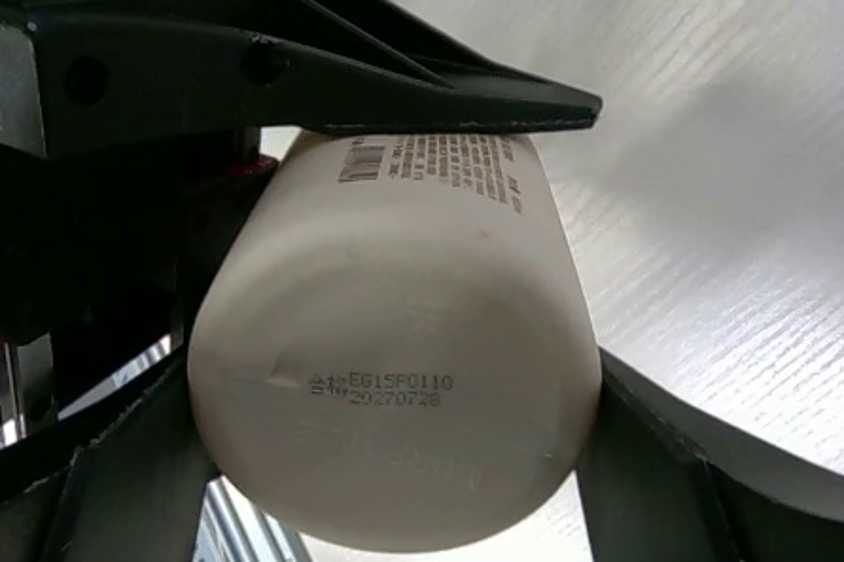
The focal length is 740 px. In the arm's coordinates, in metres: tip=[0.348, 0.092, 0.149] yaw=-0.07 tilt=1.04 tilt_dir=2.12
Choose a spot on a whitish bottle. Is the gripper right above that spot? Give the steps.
Whitish bottle: at (392, 369)
Where the gripper would land: (688, 292)
Error right in the image ≈ 0.029 m (as if seen from straight overhead; perspective puts the point's pixel left of the landing spot)
Error up in the image ≈ 0.007 m (as if seen from straight overhead; perspective puts the point's pixel below the landing spot)
Image right, in the arm's axes = (cos(yaw), sin(yaw)) = (cos(-0.07), sin(-0.07)) = (0.998, -0.070)
Image up, in the arm's axes = (-sin(yaw), cos(yaw)) = (0.070, 0.998)
Move = error right × image right + error up × image up = 0.029 × (0.998, -0.070) + 0.007 × (0.070, 0.998) = (0.029, 0.005) m
New position = tip + move = (0.348, 0.092) + (0.029, 0.005) = (0.377, 0.097) m
Distance to move = √(0.029² + 0.005²) = 0.029 m
Lined up (within 0.02 m)? 0.029 ≥ 0.02, so no
